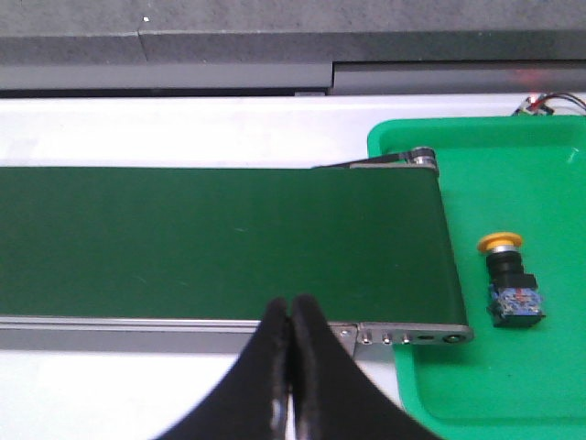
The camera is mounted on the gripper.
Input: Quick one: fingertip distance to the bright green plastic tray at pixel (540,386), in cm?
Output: Approx. 32.6 centimeters
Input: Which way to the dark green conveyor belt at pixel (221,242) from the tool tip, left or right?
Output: Left
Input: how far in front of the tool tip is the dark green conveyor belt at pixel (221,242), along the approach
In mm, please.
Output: Approx. 239 millimeters
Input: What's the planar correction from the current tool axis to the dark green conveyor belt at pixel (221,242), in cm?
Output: 6.2 centimeters left; 8.4 centimeters down
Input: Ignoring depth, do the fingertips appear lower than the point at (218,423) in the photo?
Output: No
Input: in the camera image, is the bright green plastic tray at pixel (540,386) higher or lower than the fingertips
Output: Lower
